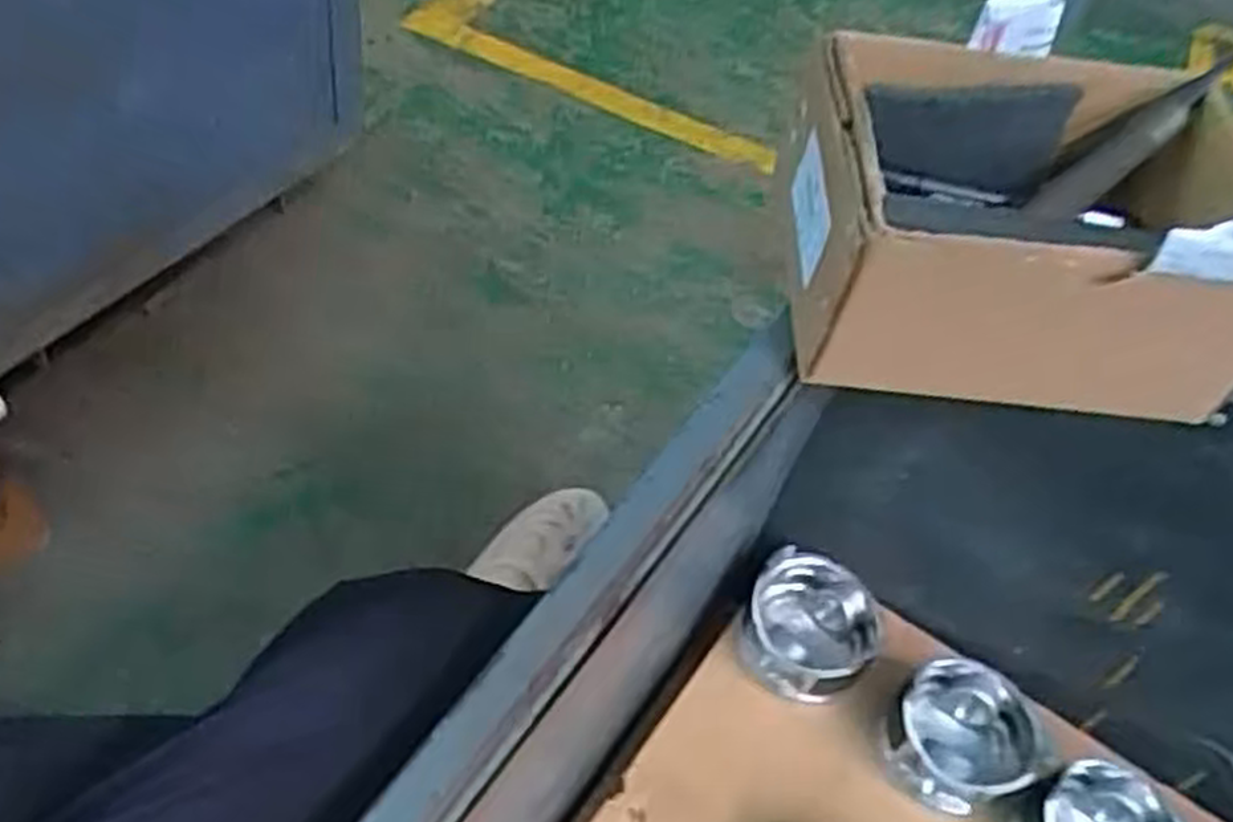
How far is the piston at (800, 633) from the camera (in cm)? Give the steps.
Edge pixels: (806, 551), (806, 702)
Real size ≈ 10.2 cm
Apparent size = 702 - 551 = 151 px
Focal length ≈ 1040 px
Depth = focal length × real size / apparent size = 1040 × 10.2 / 151 = 70.3 cm
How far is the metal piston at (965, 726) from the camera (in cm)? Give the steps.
Edge pixels: (883, 750), (1046, 749)
Real size ≈ 10.5 cm
Apparent size = √((1046 - 883)² + (750 - 749)²) = 163 px
Depth = focal length × real size / apparent size = 1040 × 10.5 / 163 = 67.0 cm
